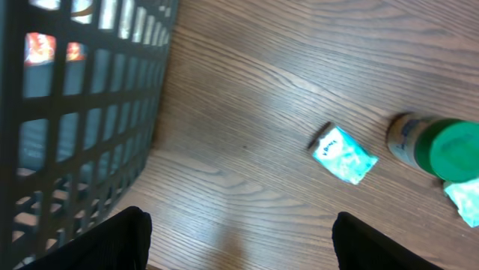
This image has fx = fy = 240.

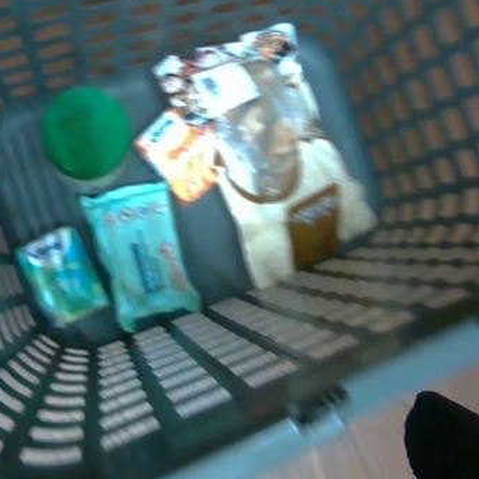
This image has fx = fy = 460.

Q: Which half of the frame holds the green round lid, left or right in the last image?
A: left
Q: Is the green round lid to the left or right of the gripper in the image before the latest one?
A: right
